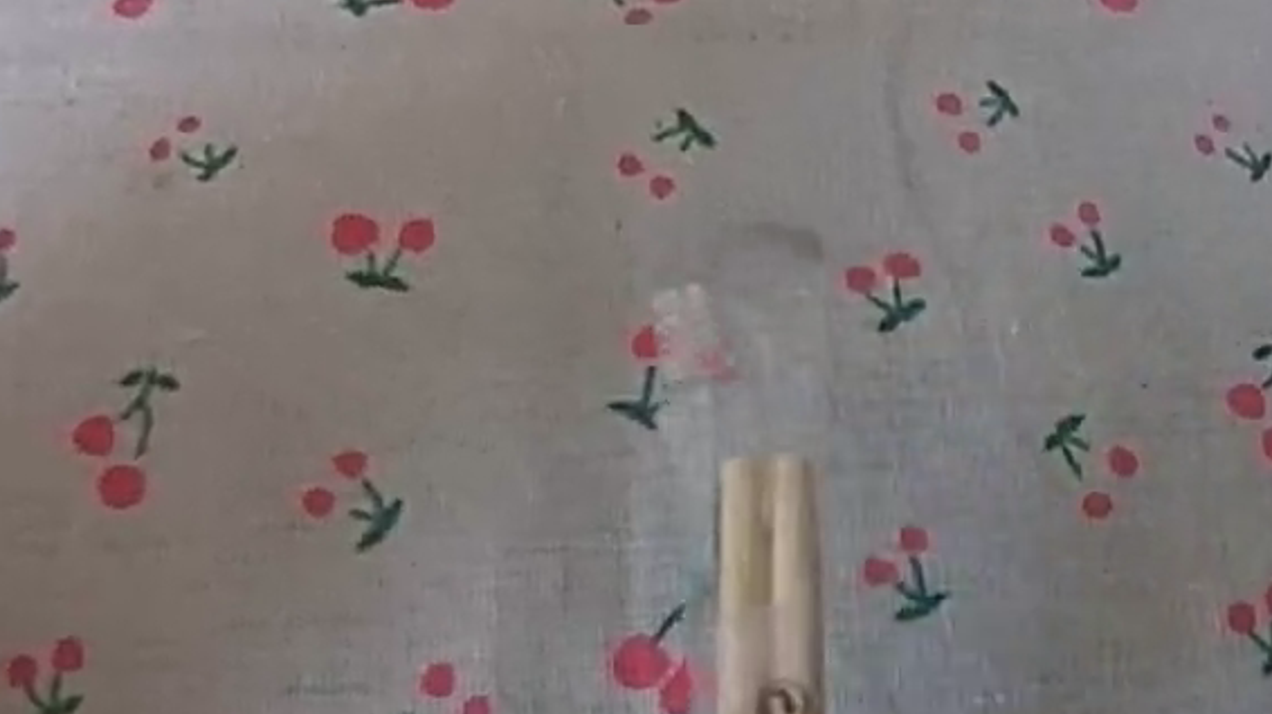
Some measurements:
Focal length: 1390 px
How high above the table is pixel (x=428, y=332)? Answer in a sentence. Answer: It's 0.0 cm up.
